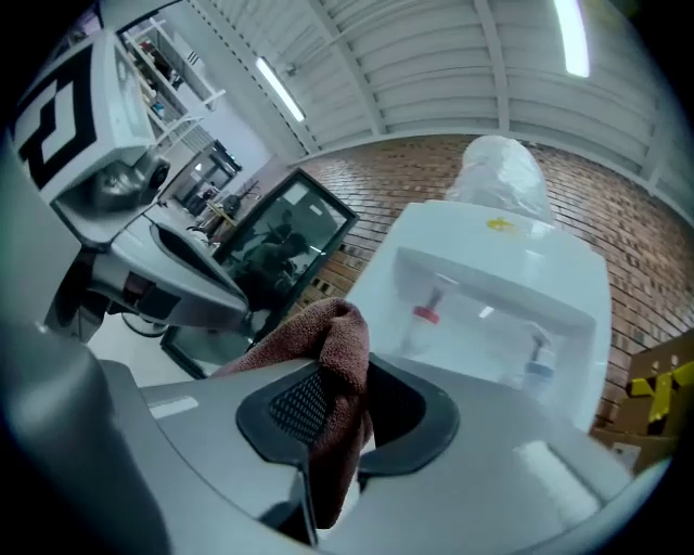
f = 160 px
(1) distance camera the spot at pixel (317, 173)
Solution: 184.9 centimetres
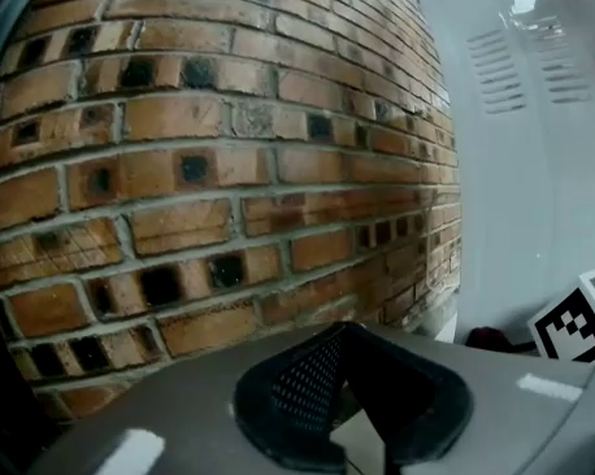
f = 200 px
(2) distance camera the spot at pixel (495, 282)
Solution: 17.3 centimetres
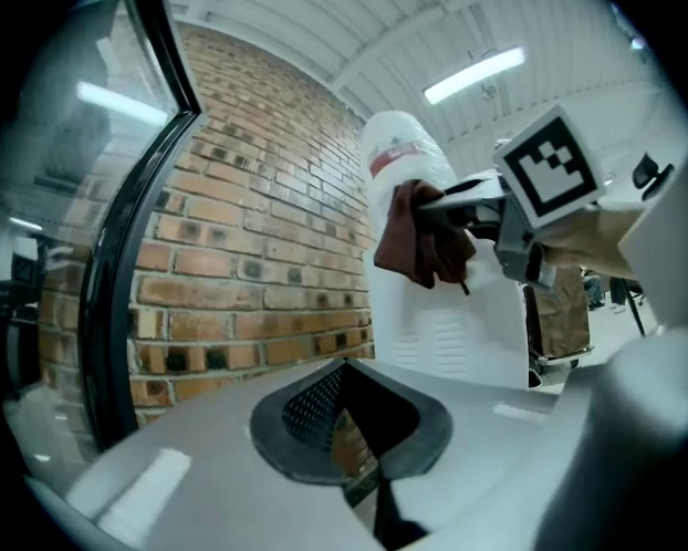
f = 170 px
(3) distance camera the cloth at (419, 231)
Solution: 19.1 centimetres
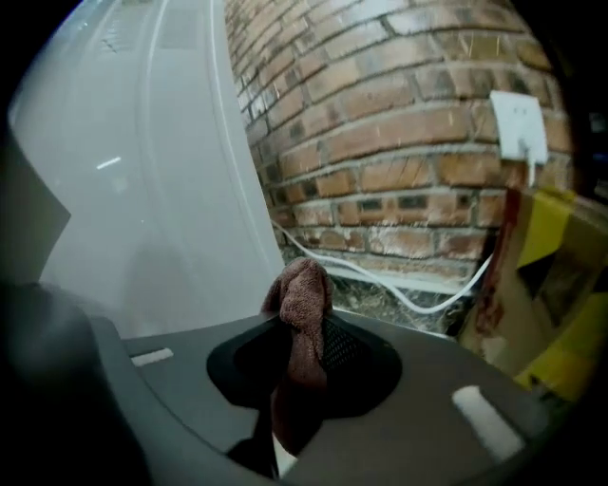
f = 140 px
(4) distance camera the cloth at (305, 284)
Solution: 9.3 centimetres
